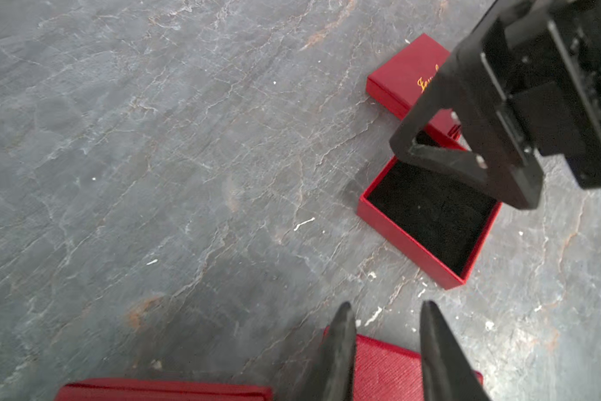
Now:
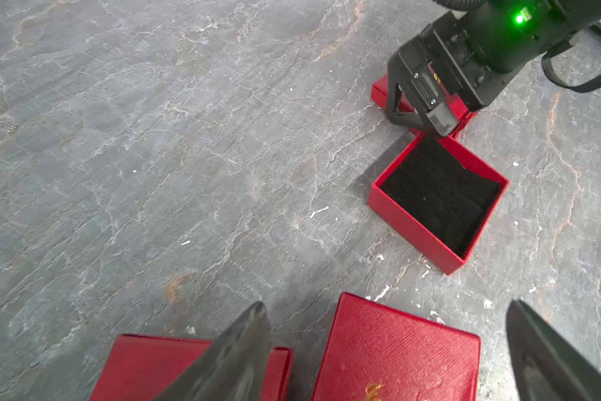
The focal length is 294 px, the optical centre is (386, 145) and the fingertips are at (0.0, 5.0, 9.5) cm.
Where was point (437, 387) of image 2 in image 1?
out of view
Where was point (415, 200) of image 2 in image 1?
[409, 209]
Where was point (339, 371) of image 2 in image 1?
out of view
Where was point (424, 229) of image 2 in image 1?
[419, 246]
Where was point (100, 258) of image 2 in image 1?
[52, 282]
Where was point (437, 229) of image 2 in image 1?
[434, 243]
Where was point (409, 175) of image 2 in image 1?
[401, 180]
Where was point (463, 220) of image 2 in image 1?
[462, 230]
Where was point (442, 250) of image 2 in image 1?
[440, 268]
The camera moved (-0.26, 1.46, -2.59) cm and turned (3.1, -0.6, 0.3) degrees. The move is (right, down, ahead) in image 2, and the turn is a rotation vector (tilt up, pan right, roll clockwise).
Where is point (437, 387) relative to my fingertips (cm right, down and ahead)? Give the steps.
Same point in image 1: out of view, so can't triangulate
Depth ≈ 15.4 cm
Right of the camera ≈ 2.7 cm
Down from the camera ≈ 11.9 cm
From the fingertips = (right, down, depth) - fingertips = (2.7, 11.9, 15.4) - (0.0, 5.0, 9.5) = (2.7, 6.9, 5.9) cm
Between the fingers? no
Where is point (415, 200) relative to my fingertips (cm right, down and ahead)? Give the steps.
Same point in image 1: (409, 209)
Lens distortion: small
Without the rotation = (409, 209) rotated by (-3.1, 0.6, -0.3) degrees = (413, 226)
Shift in y = 226 - 200 = 26 px
Pixels from centre = 226 - 145 = 81 px
Depth = (focal length · move down - pixels from centre · move ahead) / shift = (294 · 1.46 - 81 · (-2.59)) / 26 = (429.24 - (-209.79)) / 26 = 639.03 / 26 = 24.6 cm
Right of the camera ≈ 2.4 cm
Down from the camera ≈ 4.3 cm
From the fingertips = (right, down, depth) - fingertips = (2.4, 4.3, 24.6) - (0.0, 5.0, 9.5) = (2.4, -0.7, 15.1) cm
Between the fingers? no
